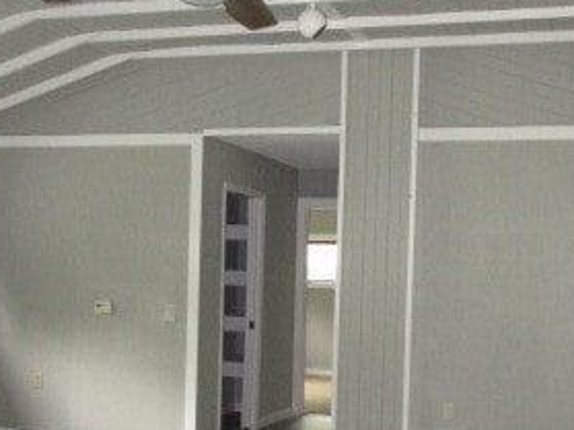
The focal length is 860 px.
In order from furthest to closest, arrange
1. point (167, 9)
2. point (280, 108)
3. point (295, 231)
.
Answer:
point (295, 231) > point (280, 108) > point (167, 9)

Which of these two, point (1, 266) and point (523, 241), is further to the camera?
point (1, 266)

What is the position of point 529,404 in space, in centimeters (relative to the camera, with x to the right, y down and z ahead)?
(166, 129, 581)

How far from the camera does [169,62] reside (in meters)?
6.73

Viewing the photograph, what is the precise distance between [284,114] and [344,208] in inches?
33.6

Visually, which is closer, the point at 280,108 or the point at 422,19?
the point at 422,19

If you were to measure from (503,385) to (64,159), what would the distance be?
383cm

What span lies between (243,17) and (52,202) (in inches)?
150

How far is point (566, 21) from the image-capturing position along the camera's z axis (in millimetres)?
5342

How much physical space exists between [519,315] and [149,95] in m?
3.28

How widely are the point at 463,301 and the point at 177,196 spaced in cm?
232

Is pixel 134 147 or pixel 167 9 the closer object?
pixel 167 9

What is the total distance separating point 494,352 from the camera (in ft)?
19.3

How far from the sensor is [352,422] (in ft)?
20.2

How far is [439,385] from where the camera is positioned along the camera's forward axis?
236 inches

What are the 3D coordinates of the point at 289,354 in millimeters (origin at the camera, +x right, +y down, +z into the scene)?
(26, 1367, 8445)

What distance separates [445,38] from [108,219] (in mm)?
2982

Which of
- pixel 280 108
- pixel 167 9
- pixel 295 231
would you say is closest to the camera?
pixel 167 9

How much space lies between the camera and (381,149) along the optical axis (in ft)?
20.1

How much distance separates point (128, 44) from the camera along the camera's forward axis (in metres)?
6.35

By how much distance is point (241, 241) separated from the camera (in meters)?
7.85

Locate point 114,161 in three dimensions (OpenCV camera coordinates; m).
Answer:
(-1.36, -0.43, 6.87)

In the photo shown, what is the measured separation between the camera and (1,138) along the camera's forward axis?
7182 mm
